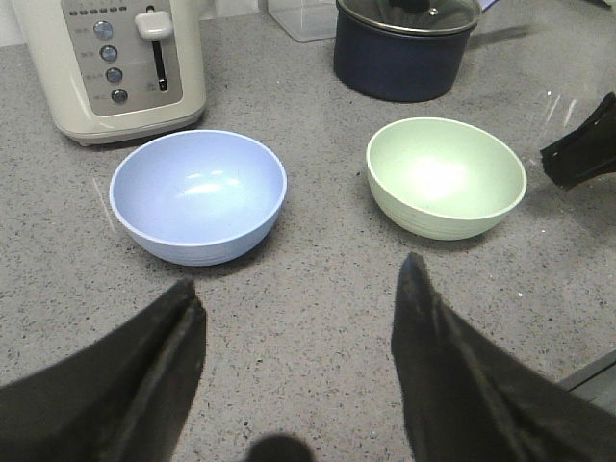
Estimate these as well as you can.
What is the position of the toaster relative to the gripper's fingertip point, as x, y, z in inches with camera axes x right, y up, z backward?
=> (-6.4, 6.3, -11.6)
